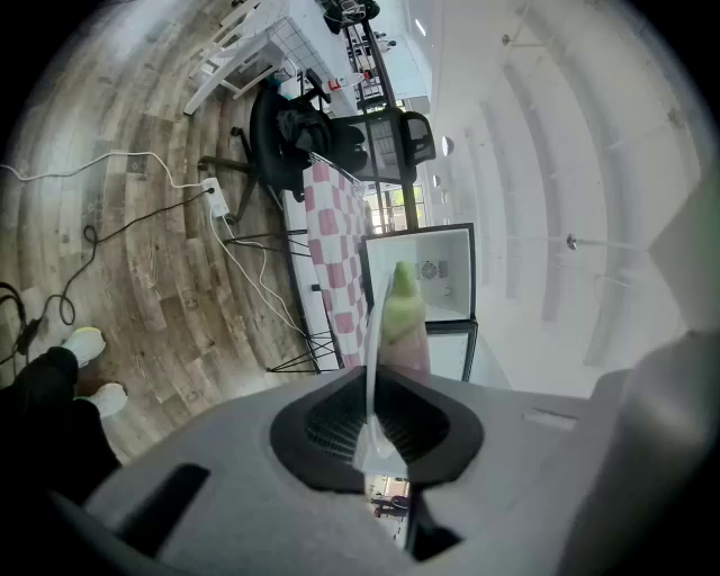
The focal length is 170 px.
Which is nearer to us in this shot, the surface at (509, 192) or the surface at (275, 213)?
surface at (275, 213)
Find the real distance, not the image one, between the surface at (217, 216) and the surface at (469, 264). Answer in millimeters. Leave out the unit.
1367
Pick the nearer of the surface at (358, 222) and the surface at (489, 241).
surface at (358, 222)
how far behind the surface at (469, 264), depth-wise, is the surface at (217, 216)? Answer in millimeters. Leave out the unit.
131
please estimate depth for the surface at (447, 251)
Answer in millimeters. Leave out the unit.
863
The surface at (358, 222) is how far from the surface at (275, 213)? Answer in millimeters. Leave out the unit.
859
